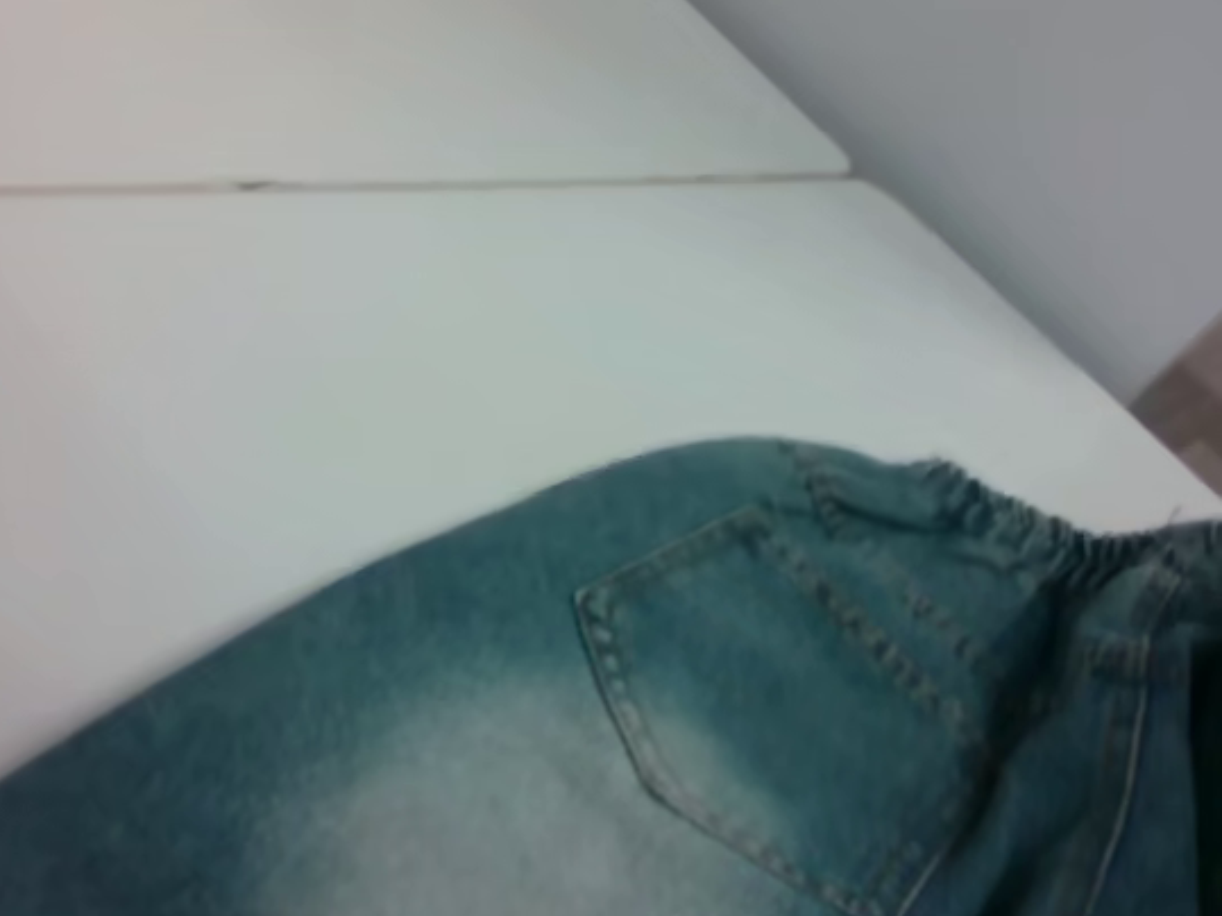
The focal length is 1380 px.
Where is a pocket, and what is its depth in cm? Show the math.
Location: (792, 706)
Opposite edges: (611, 577), (970, 810)
Size in pixels = √((970 - 611)² + (810 - 577)²) = 428 px
True size ≈ 12.4 cm
Distance from the camera = focal length · true size / size in pixels = 1380 · 12.4 / 428 = 40.0 cm
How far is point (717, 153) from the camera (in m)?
0.693
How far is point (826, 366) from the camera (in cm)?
58.3
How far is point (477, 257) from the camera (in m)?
0.491
